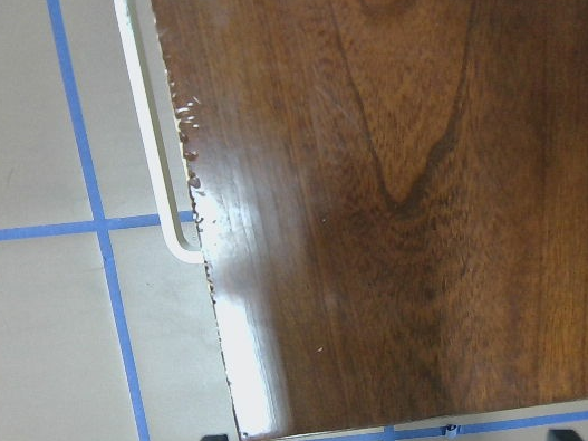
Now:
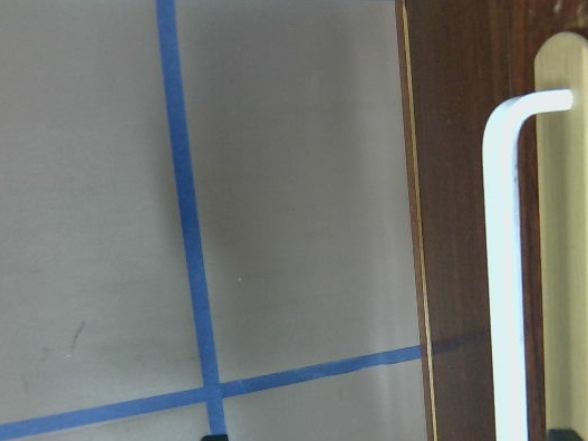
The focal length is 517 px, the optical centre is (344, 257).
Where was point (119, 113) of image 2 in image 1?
[21, 21]
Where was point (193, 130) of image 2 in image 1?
[70, 30]
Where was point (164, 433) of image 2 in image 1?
[69, 251]
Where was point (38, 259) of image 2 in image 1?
out of view
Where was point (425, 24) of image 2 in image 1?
out of view
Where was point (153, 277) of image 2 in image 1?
[52, 138]
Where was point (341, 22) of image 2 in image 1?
out of view
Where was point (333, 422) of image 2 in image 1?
hidden
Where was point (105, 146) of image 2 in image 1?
[14, 45]
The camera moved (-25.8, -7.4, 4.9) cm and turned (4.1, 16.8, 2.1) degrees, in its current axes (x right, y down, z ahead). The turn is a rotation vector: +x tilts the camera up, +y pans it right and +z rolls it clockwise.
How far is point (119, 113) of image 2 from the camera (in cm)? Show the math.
Match in image 1: (21, 21)
Lens distortion: small
Without the rotation = (21, 21) rotated by (-4.1, -16.8, -2.1) degrees = (-239, 23)
Shift in x = -239 - 119 = -358 px
Pixels from centre = -239 - 344 = -583 px
Depth = (focal length * move right - pixels from centre * move ahead) / shift = (517 * (-25.8) - (-583) * 4.9) / (-358) = (-13338.6 - (-2856.7)) / (-358) = -10481.9 / (-358) = 29.3 cm
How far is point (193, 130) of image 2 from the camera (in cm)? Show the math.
Match in image 1: (70, 30)
Lens distortion: small
Without the rotation = (70, 30) rotated by (-4.1, -16.8, -2.1) degrees = (-164, 40)
Shift in x = -164 - 193 = -357 px
Pixels from centre = -164 - 344 = -508 px
Depth = (focal length * move right - pixels from centre * move ahead) / shift = (517 * (-25.8) - (-508) * 4.9) / (-357) = (-13338.6 - (-2489.2)) / (-357) = -10849.4 / (-357) = 30.4 cm
